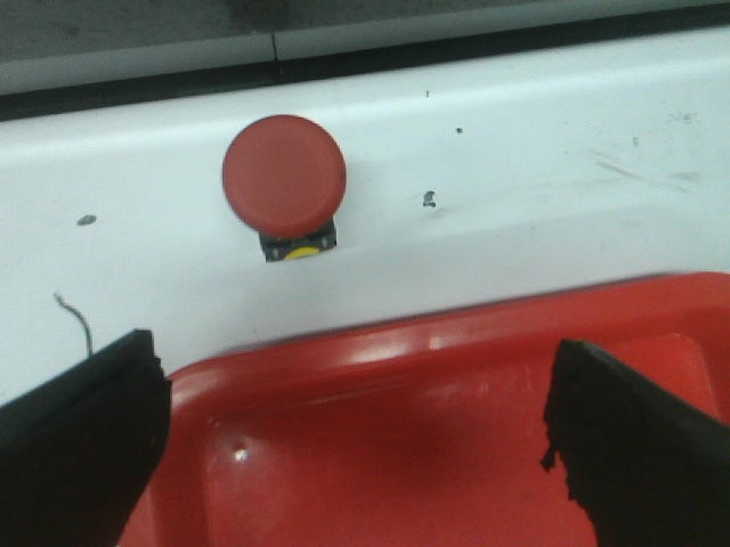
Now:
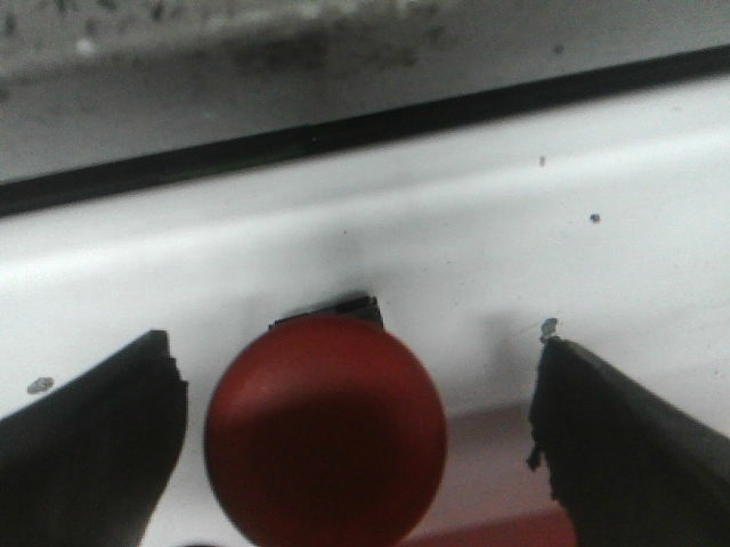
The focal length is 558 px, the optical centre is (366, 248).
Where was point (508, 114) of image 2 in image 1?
[406, 64]
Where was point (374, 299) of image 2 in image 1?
hidden
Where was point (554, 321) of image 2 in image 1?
[432, 193]
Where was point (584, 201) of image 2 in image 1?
[453, 119]
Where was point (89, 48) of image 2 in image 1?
out of view
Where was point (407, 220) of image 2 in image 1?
[340, 126]
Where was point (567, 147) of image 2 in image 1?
[443, 87]
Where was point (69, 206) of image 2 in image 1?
[112, 106]
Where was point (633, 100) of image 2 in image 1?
[485, 60]
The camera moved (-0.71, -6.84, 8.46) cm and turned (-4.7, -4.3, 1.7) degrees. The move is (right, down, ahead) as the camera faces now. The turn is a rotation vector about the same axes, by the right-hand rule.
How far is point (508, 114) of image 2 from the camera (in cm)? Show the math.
Match in image 1: (406, 64)
Lens distortion: small
Corrected for the turn = (406, 64) rotated by (4.7, 4.3, -1.7) degrees = (444, 8)
Parallax in y = 8 − 114 = -106 px
Pixels from centre = 8 − 248 = -240 px
Depth = (focal length × move down − pixels from centre × move ahead) / parallax = (558 × (-6.84) − (-240) × 8.46) / (-106) = (-3816.72 − (-2030.4)) / (-106) = -1786.32 / (-106) = 16.9 cm
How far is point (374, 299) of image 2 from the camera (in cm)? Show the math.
Match in image 1: hidden, so can't triangulate
Depth ≈ 16.6 cm
